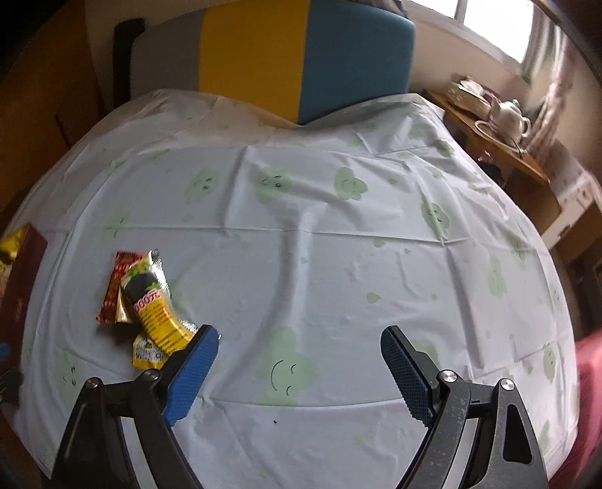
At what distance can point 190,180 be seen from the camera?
27.6 cm

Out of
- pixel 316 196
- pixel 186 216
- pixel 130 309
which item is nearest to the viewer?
pixel 130 309

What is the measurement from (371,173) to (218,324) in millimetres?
276

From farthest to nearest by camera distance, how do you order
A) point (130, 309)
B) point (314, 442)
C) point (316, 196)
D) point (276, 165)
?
point (276, 165) > point (316, 196) > point (130, 309) > point (314, 442)

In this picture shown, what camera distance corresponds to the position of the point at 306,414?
15.0 cm

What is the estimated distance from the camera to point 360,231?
0.247 metres

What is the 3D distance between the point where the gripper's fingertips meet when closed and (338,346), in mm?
70

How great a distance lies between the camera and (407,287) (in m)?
0.214

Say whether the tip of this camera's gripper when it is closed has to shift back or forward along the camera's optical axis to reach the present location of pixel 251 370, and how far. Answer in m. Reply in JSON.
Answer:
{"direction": "forward", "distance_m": 0.037}

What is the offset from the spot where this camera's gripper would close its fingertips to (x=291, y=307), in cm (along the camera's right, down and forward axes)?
(-0.7, 0.2, 6.8)

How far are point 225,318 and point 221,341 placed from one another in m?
0.020

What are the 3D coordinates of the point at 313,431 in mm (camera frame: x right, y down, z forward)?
(12, 129, 142)

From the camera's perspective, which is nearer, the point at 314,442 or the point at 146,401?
the point at 146,401

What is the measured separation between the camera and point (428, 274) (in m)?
0.223

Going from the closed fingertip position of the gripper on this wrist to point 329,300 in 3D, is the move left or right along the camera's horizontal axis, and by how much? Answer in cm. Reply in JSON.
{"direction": "right", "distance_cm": 2.6}

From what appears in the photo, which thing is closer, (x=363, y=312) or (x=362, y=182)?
(x=363, y=312)

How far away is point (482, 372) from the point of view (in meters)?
0.162

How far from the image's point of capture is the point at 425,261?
231mm

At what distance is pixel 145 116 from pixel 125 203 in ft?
1.630

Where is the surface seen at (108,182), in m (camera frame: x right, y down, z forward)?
(-0.316, -0.134, 0.271)

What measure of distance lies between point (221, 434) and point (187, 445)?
3.3cm

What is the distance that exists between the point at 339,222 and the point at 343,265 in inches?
2.18

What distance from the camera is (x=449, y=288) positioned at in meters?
0.215

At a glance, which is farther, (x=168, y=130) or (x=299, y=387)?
(x=168, y=130)

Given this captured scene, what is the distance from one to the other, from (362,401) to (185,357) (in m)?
0.144

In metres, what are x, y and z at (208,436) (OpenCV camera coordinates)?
(-0.070, 0.134, 0.131)

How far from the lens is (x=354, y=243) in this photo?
238 millimetres
